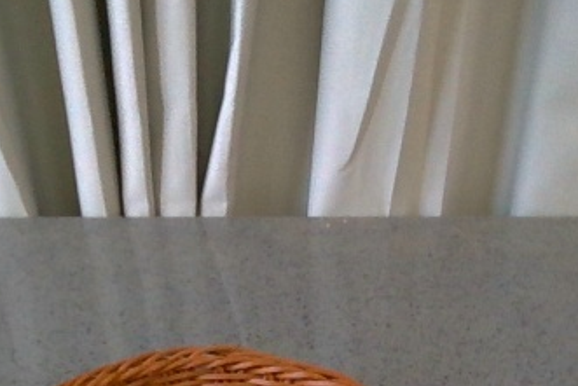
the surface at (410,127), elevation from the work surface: 9.7 centimetres
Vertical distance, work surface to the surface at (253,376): 6.3 centimetres
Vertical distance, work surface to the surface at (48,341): 0.0 centimetres
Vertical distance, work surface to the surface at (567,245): 0.0 centimetres
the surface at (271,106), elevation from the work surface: 10.7 centimetres
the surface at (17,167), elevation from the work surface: 4.8 centimetres
